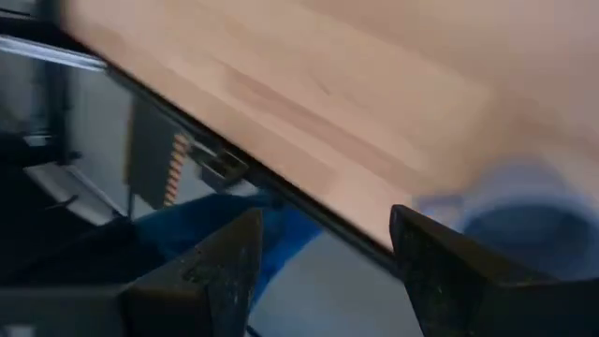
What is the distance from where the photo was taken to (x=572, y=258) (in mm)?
246

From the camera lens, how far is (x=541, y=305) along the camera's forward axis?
0.154 ft

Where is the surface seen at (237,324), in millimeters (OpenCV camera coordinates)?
(-15, 39, 75)

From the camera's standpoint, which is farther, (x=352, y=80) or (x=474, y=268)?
(x=352, y=80)

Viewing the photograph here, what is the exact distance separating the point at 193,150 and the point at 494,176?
34.2cm

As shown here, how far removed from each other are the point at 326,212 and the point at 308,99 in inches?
5.36

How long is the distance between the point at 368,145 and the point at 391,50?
9.3 cm

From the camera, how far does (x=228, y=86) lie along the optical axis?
0.38 meters

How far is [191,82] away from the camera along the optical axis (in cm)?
41.8

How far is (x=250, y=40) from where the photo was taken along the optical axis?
347mm

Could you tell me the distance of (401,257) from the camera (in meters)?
0.09

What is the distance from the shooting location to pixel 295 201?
0.38 meters

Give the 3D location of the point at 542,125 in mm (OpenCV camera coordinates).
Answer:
(190, -33, 233)

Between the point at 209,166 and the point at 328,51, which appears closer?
the point at 328,51

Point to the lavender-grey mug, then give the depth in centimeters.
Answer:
[524,217], 25.6 centimeters

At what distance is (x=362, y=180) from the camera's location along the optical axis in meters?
0.33

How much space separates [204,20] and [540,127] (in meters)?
0.37
